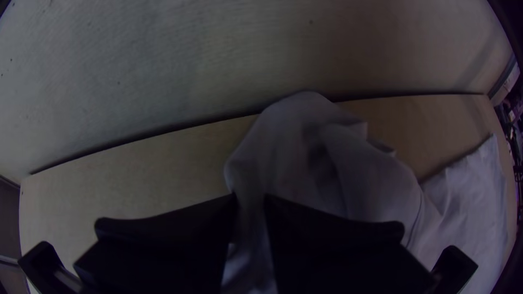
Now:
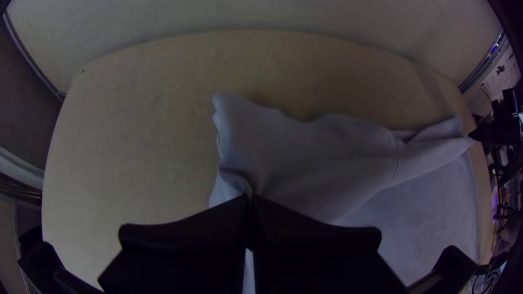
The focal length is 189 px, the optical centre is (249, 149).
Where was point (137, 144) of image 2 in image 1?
out of view
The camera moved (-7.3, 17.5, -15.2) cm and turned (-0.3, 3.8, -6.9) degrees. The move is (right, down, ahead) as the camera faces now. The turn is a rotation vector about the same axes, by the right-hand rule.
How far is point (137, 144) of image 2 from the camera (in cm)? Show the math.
Same point in image 1: out of view, so can't triangulate
Depth by eye ≈ 19.3 cm
